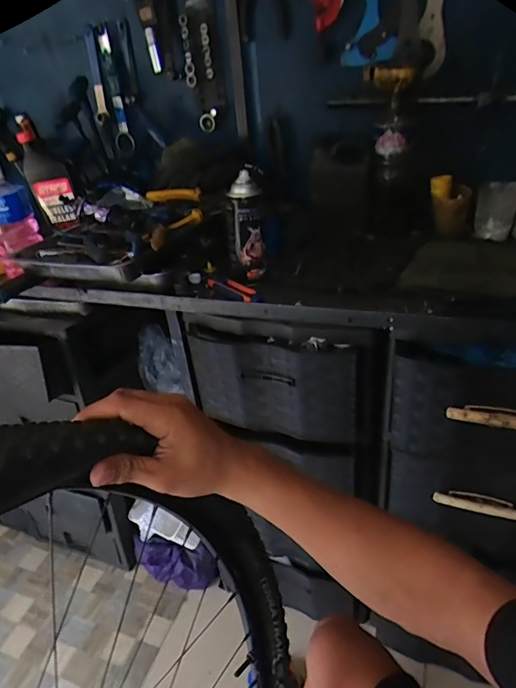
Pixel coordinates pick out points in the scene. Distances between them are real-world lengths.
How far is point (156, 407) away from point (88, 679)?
3.519ft

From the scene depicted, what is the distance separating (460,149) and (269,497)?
0.786 m

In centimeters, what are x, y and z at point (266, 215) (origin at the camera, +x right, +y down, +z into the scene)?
(1.4, -22.8, 82.0)

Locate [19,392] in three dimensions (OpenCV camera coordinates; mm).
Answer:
(-524, 106, 1016)

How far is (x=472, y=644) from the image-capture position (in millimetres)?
369

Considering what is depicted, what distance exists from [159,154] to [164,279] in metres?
0.379

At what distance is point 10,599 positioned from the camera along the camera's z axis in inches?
50.31

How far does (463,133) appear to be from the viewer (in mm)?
862

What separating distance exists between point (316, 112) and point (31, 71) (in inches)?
27.44

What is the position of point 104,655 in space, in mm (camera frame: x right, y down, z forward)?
(-373, 757, 1124)

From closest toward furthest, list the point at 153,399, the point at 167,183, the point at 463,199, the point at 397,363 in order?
the point at 153,399
the point at 397,363
the point at 463,199
the point at 167,183

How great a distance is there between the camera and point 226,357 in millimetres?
784

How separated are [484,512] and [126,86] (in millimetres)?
1104

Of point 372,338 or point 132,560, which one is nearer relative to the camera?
point 372,338

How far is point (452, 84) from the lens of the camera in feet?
2.888

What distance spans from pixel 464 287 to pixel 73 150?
0.924m

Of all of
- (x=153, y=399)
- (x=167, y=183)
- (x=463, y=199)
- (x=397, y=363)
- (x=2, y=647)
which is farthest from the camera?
(x=2, y=647)

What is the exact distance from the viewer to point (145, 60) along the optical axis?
981 millimetres

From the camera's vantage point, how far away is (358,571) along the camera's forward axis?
0.410 meters

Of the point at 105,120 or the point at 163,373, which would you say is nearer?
the point at 105,120

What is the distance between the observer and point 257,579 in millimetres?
520

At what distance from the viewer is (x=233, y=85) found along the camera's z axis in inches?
37.56
